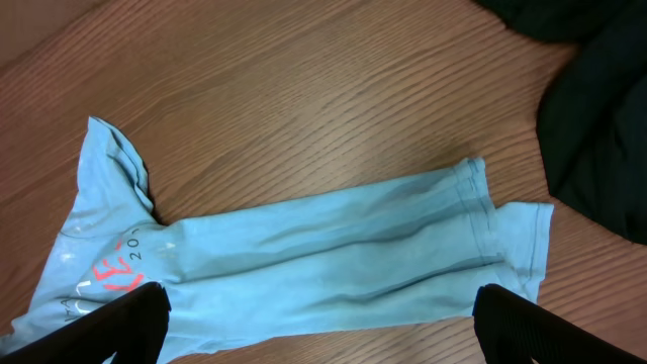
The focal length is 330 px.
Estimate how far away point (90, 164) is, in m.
0.430
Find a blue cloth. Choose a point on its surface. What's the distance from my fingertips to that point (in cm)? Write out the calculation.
Where the fingertips would meet: at (319, 301), depth ≈ 9.5 cm
Blue cloth: at (374, 256), depth ≈ 39.2 cm
Forward = object depth - fingertip depth = 39.2 - 9.5 = 29.7 cm
Right of the fingertips ≈ 6.5 cm
Down from the fingertips ≈ 5.6 cm
Distance = √(forward² + right² + down²) = √(29.7² + 6.5² + 5.6²) = 30.9 cm
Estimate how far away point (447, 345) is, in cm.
38.6
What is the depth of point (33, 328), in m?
0.444
